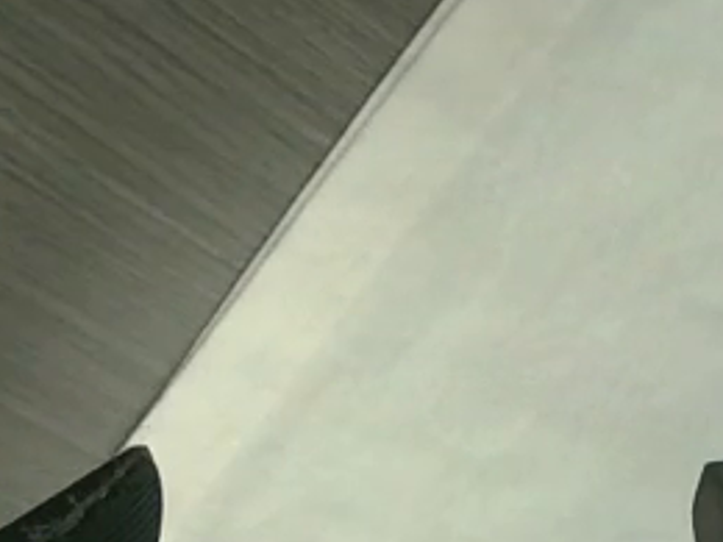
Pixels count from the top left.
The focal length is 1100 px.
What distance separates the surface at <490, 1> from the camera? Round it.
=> 11 inches
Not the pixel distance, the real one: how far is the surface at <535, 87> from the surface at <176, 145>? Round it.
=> 4 inches
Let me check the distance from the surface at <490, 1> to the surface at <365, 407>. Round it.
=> 4 inches
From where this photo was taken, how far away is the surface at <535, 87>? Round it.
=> 11 inches
